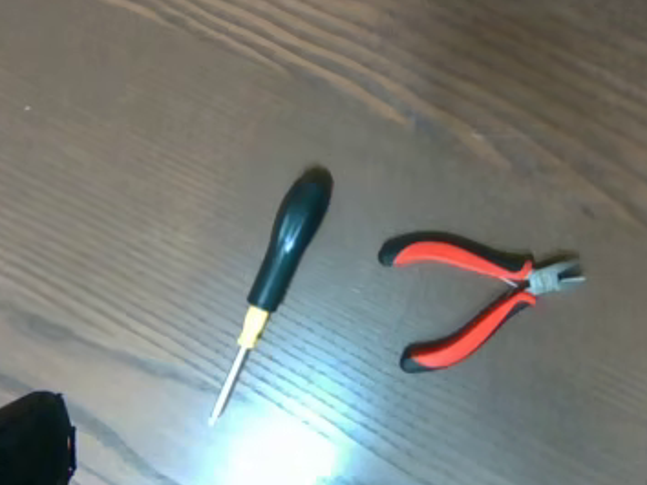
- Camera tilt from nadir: 9 deg
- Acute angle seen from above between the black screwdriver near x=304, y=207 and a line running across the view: 63 deg
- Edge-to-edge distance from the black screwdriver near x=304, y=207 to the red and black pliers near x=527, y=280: 3.6 cm
